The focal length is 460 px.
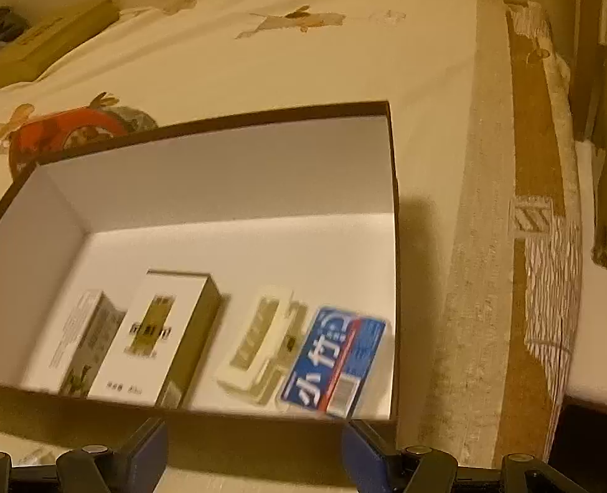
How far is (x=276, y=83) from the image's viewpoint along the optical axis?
65.7 cm

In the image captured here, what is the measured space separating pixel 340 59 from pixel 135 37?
21.97 inches

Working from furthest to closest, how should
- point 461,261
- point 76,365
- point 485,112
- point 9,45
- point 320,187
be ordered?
point 9,45 → point 485,112 → point 320,187 → point 461,261 → point 76,365

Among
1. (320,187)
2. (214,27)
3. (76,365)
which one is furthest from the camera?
(214,27)

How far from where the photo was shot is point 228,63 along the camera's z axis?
0.740 m

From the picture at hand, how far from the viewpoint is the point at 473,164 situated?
458 millimetres

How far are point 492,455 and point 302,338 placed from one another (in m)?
0.156

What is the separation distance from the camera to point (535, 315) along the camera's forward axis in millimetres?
326

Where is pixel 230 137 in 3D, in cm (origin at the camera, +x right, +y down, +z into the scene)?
(-5.9, -9.2, 38.0)

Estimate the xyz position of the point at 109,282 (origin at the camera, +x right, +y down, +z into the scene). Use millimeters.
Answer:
(-192, 33, 433)

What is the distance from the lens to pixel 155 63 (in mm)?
819

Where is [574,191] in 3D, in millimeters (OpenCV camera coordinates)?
(265, -63, 402)

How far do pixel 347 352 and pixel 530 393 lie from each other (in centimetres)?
13.4

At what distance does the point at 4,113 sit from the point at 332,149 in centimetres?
89.0

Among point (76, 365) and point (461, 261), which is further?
point (461, 261)

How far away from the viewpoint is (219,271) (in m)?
0.415

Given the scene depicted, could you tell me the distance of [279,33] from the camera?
2.616ft

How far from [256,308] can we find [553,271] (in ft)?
0.804

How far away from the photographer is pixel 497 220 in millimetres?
401

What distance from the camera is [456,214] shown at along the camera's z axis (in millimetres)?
414

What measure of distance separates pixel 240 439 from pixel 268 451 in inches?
0.81

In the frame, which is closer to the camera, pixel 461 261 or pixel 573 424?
pixel 461 261

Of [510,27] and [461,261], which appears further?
[510,27]
